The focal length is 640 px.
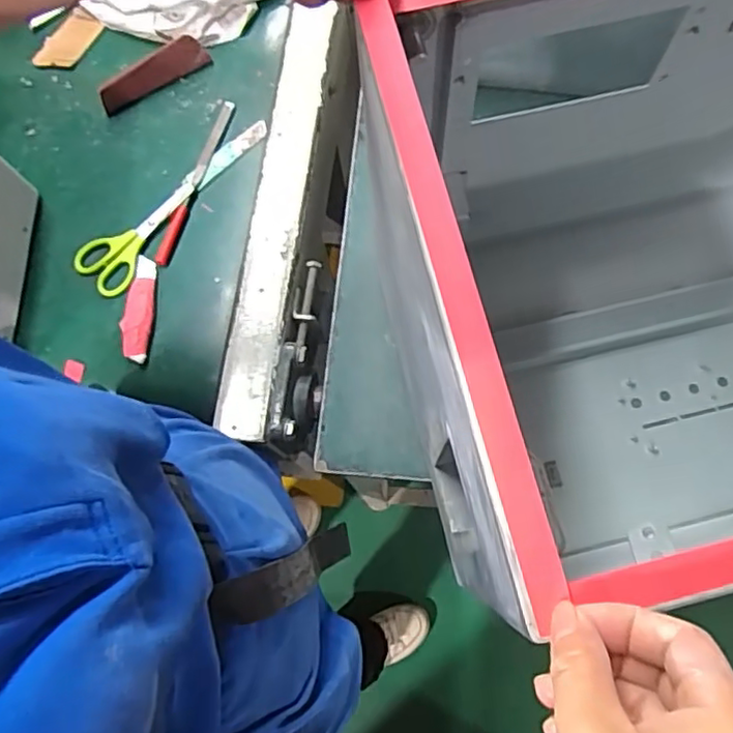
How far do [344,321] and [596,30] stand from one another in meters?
0.32

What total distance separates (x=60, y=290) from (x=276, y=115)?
26.8 centimetres

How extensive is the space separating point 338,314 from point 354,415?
0.324ft

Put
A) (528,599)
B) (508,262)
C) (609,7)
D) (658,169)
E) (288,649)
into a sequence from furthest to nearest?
(508,262) > (658,169) > (288,649) > (609,7) > (528,599)

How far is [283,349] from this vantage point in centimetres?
58.3

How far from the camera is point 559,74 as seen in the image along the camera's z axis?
1.285ft

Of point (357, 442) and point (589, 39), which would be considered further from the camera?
point (357, 442)

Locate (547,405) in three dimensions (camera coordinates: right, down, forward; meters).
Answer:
(0.164, 0.035, 0.566)

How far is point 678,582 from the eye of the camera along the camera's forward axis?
0.24 m

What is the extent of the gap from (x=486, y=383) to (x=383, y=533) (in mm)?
1057

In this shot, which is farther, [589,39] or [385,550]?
[385,550]

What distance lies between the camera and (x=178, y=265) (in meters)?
0.61

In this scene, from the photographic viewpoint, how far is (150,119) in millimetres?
662

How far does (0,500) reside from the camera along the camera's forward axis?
0.23m

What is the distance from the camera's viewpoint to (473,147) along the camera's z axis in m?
0.44

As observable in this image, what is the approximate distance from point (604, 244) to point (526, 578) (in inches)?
18.35

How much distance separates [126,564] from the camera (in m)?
0.25

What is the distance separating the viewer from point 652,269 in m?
0.61

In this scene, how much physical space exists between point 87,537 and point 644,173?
0.51m

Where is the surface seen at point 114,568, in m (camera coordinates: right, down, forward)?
(-0.095, 0.077, 0.246)

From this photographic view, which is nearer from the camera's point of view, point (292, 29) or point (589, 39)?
point (589, 39)

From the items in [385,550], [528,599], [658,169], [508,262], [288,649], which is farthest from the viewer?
[385,550]

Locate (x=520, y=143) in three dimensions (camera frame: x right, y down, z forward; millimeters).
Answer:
(110, -158, 450)
